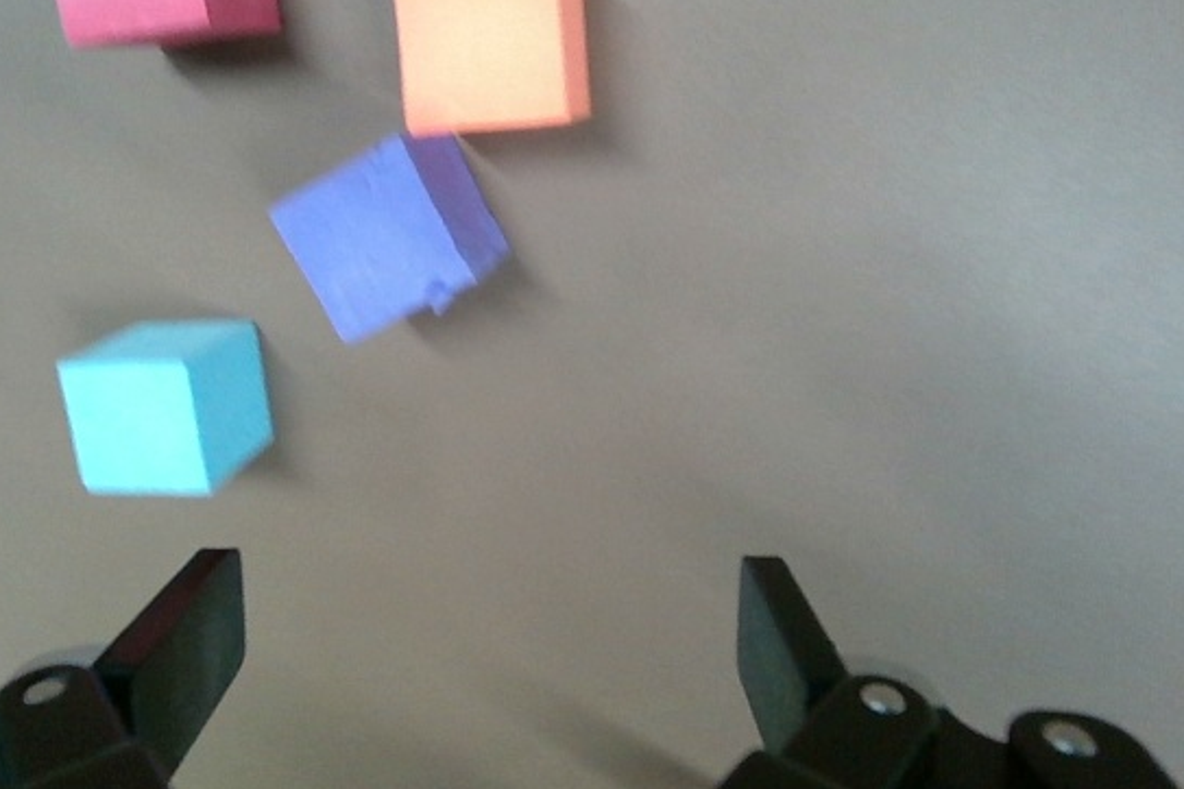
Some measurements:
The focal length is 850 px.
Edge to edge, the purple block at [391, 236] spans 7.9 cm.
